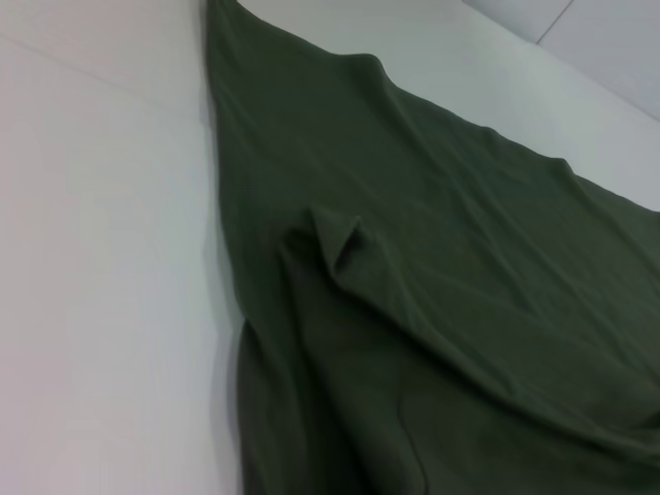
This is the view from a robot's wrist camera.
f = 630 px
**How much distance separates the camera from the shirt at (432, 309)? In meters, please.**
Around 0.314 m.

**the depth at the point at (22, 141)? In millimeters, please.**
Around 245 mm.

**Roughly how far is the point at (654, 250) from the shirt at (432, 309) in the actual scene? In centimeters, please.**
Around 34.9 cm.

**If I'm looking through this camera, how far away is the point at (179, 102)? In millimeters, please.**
Around 324 mm.

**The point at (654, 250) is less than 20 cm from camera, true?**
No.

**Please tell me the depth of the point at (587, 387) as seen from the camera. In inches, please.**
Around 13.4 in.

